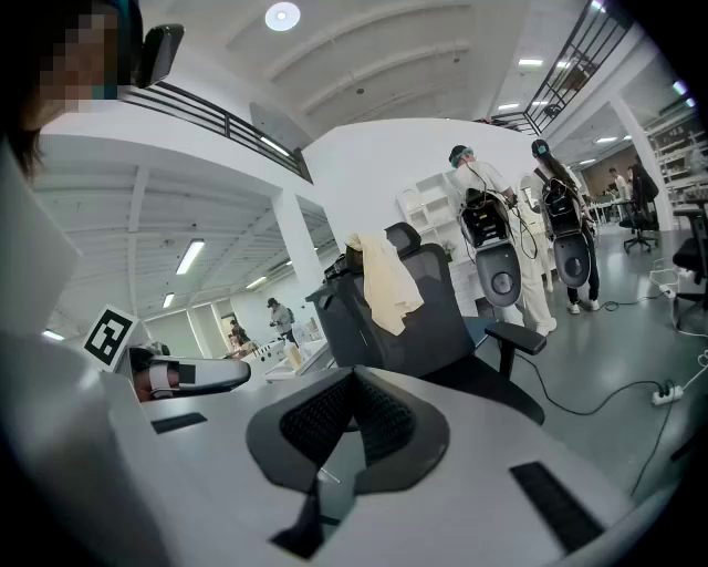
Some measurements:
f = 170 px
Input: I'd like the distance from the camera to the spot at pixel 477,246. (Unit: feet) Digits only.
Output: 3.5
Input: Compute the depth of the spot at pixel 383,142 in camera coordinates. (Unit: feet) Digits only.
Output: 7.0
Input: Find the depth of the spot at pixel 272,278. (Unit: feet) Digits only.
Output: 17.5
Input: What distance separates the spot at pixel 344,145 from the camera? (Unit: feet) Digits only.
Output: 7.7
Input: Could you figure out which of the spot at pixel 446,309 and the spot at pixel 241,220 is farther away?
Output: spot at pixel 241,220
